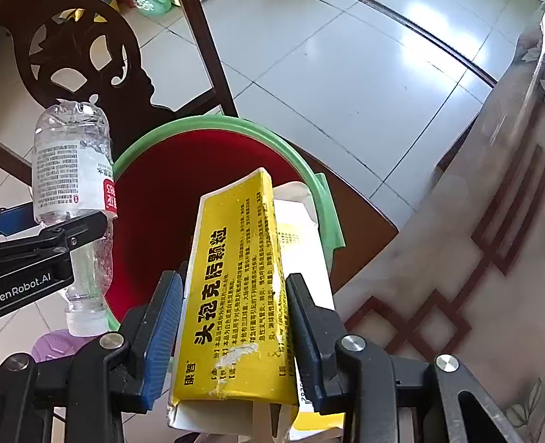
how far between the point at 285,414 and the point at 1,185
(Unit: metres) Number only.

1.64

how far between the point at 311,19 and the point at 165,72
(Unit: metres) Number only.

0.67

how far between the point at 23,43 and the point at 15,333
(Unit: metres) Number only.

1.17

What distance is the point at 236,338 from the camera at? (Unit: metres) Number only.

0.10

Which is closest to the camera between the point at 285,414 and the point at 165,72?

point at 285,414

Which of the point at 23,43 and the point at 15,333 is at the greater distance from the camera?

point at 15,333

